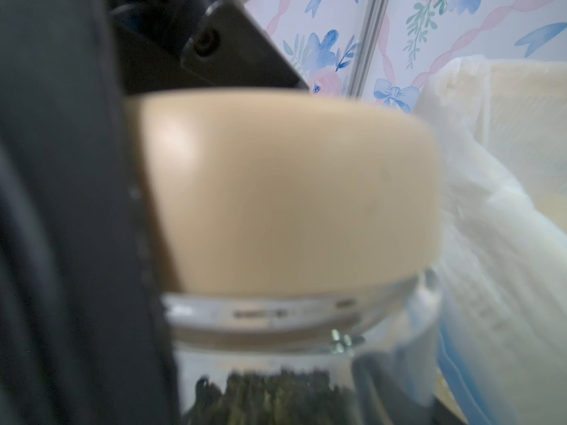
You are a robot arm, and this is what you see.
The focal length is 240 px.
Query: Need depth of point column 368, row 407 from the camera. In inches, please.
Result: I'd estimate 3.2 inches.
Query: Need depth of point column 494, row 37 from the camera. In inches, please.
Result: I'd estimate 19.8 inches.
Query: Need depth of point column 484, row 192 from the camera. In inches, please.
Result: I'd estimate 4.2 inches.
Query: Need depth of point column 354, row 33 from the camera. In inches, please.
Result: I'd estimate 27.0 inches.
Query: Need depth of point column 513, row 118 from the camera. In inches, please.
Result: I'd estimate 8.8 inches.
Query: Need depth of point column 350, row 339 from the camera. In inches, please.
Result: I'd estimate 3.3 inches.
